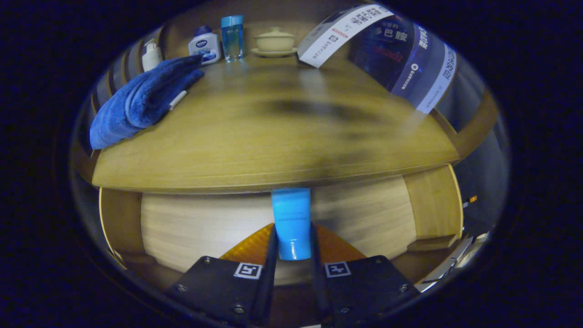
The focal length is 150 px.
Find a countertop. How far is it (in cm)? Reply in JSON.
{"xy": [273, 136], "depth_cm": 9.2}
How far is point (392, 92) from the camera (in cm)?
14.8
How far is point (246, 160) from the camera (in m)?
0.082
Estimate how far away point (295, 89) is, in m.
0.123
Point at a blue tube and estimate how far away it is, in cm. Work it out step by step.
Pixel: (291, 223)
Edge pixels: (274, 224), (310, 224)
Size in the image = 310 - 274 = 36 px
Physical size ≈ 3.4 cm
Depth = focal length × physical size / size in the image = 150 × 3.4 / 36 = 14.2 cm
